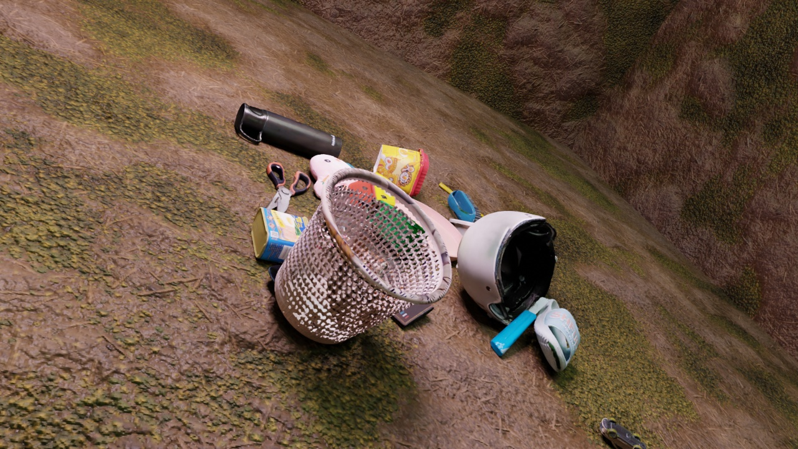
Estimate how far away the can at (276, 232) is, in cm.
95.4
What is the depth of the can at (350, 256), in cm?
100.2
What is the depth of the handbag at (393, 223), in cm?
117.5
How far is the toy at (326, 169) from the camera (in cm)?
126.9
